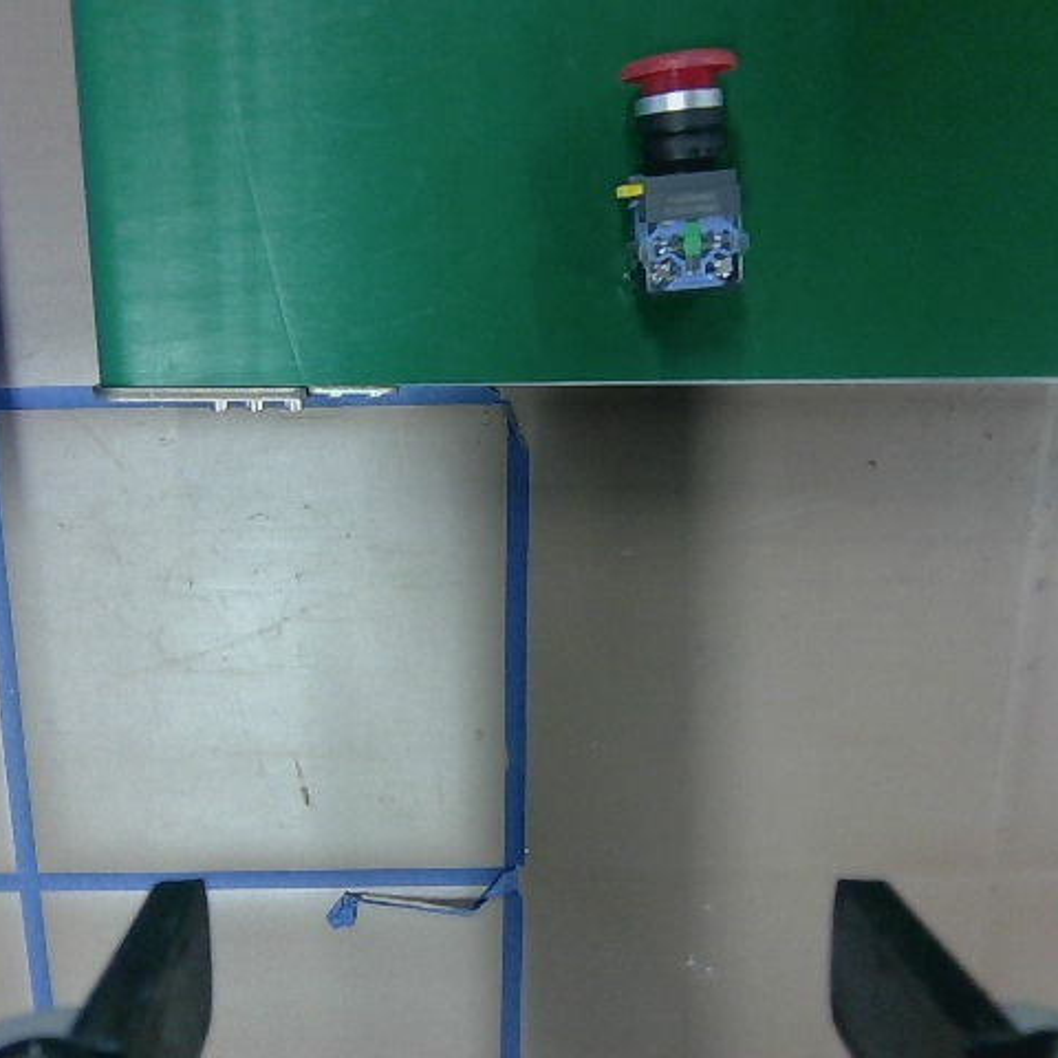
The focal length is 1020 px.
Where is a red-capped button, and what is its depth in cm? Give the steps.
Position in the image: (673, 71)
Opposite edges: (622, 79), (735, 63)
Size in the image = √((735 - 622)² + (79 - 63)²) = 114 px
Physical size ≈ 3.8 cm
Distance = focal length × physical size / size in the image = 1020 × 3.8 / 114 = 34.0 cm
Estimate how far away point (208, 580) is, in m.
0.47
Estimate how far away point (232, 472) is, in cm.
46.2
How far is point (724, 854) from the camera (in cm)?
50.8
